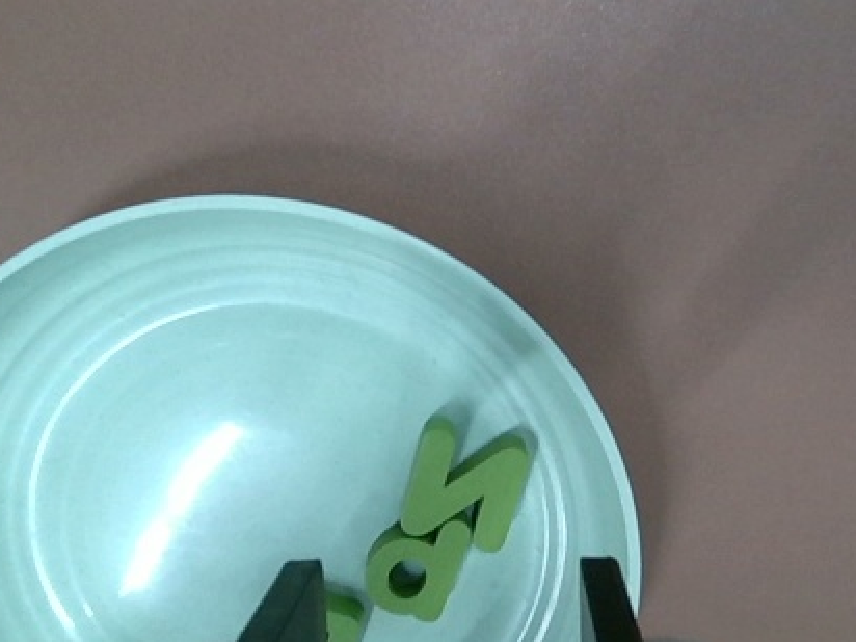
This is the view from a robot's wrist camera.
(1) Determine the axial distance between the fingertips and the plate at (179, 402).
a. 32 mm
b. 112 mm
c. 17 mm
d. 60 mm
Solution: d. 60 mm
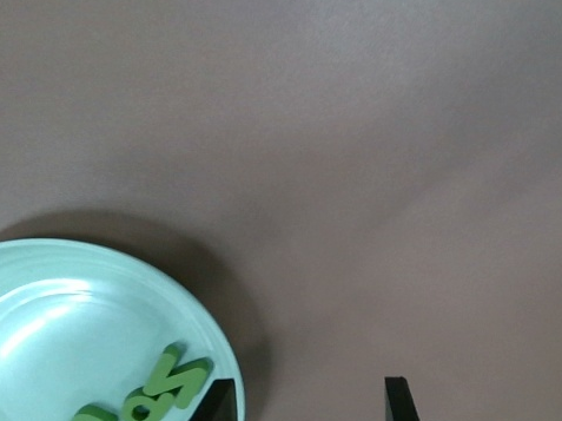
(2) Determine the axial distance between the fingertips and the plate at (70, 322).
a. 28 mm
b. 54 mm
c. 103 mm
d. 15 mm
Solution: c. 103 mm
